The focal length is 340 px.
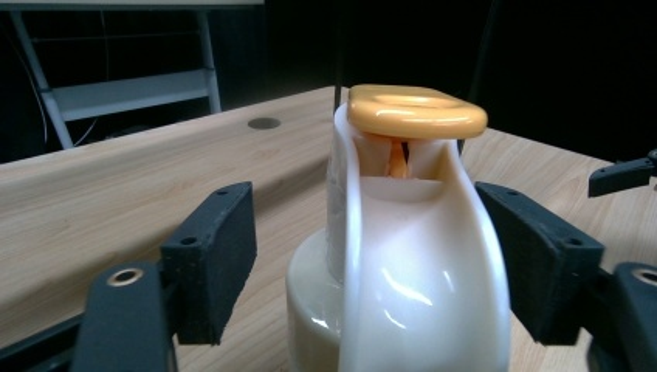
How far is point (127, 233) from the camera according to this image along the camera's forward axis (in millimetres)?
324

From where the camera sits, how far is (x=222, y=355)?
228 mm

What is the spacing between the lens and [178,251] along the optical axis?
2.73 inches

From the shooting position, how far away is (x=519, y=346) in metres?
0.247

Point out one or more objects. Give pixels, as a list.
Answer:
- jug [402,256]

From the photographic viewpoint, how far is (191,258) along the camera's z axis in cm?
7.0
